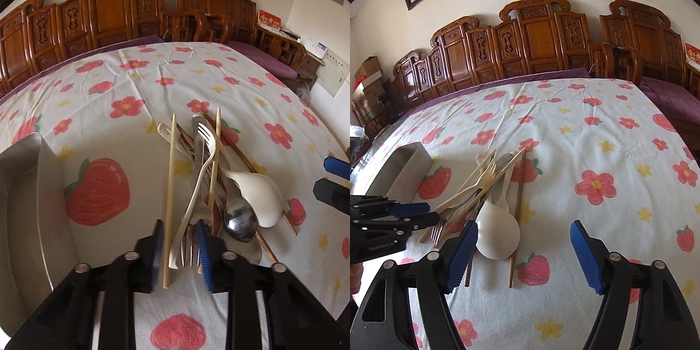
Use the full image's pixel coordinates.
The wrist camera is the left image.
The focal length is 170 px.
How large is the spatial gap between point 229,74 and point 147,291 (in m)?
0.406

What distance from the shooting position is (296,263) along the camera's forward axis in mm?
127

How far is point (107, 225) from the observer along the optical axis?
14.3cm

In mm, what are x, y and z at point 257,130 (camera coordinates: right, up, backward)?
(122, 68, -220)

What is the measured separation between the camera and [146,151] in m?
0.188

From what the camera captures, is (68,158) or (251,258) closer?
(251,258)

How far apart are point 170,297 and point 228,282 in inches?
3.23

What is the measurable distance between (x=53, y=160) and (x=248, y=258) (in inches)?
8.93

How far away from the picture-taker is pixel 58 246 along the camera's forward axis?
99 mm

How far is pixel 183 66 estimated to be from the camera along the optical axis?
0.315m

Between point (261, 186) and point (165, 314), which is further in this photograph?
point (261, 186)

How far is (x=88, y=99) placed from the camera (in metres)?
0.243

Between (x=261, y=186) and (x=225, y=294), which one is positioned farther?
(x=261, y=186)

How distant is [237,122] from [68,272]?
0.266 m

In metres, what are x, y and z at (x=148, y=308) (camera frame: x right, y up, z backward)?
(-0.024, -0.114, -0.107)

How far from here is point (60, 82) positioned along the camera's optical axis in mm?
292

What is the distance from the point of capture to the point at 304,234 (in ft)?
0.470

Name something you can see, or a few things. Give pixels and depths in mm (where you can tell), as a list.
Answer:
- cream plastic fork (202, 172): 152 mm
- metal spoon (240, 218): 138 mm
- grey metal tray (11, 215)
- white ladle spoon (259, 199): 139 mm
- metal fork (202, 215)
